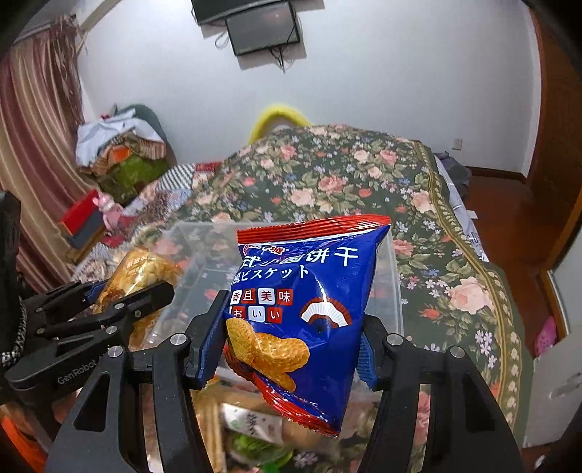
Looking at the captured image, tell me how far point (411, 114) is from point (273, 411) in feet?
5.242

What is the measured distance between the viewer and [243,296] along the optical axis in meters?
0.098

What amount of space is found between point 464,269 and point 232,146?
1575 mm

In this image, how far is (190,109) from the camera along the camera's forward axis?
1290 mm

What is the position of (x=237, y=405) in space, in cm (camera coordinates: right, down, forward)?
(-3.6, 12.7, 13.9)

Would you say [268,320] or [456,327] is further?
[456,327]

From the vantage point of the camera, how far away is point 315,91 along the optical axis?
1.146m

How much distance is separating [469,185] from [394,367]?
1480mm

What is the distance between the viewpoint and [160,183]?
97.9 cm

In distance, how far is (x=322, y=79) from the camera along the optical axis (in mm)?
1076

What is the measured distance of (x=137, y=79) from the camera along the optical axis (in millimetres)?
1091

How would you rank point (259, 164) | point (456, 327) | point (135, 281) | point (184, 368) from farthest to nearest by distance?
point (259, 164), point (456, 327), point (135, 281), point (184, 368)

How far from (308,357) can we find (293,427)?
0.085 m

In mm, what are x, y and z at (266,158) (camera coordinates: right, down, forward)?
(-45, -211, 543)

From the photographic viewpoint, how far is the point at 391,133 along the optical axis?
4.094 ft

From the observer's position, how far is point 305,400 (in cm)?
7.9

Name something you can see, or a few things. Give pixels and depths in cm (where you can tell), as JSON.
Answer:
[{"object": "blue biscuit bag", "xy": [305, 309], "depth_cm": 8.7}, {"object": "dark screen", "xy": [265, 28]}]

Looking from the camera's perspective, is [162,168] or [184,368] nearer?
[184,368]
